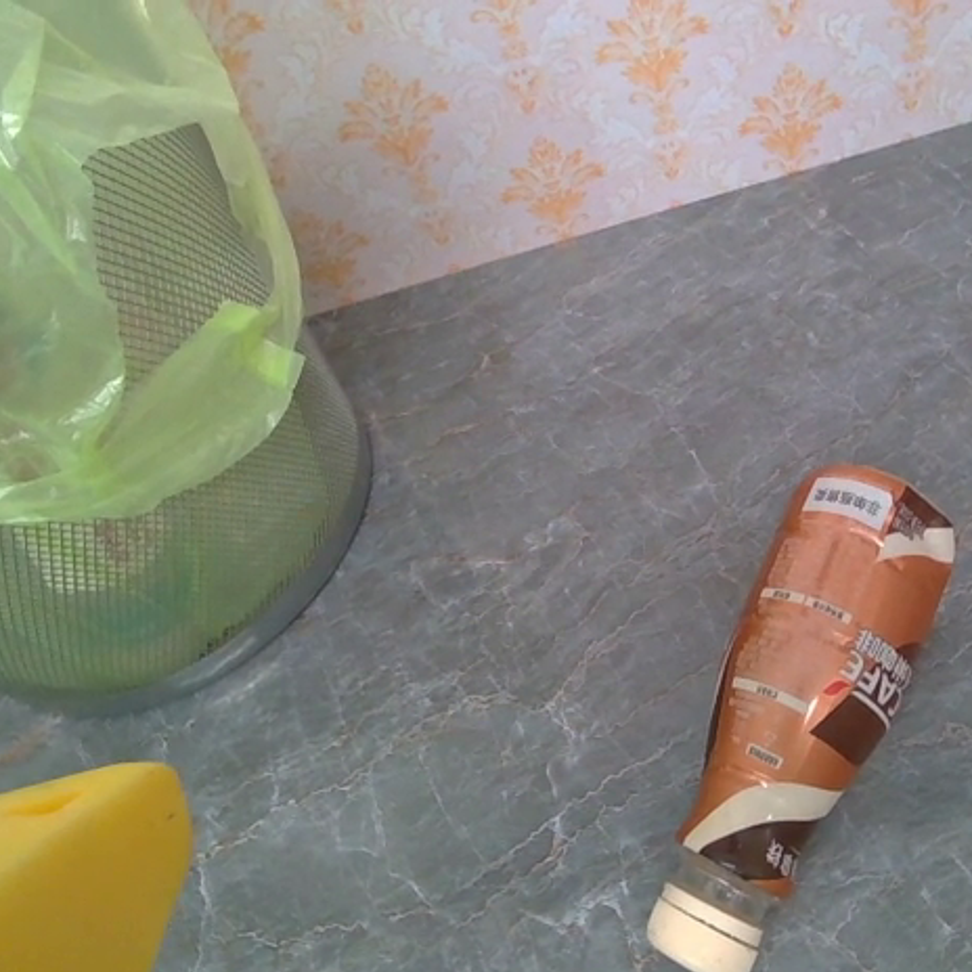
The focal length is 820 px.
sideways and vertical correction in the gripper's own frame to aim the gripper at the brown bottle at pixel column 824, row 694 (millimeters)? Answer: Right: 70 millimetres; down: 88 millimetres.
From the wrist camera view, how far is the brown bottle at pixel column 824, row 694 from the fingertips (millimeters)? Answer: Roughly 169 millimetres.
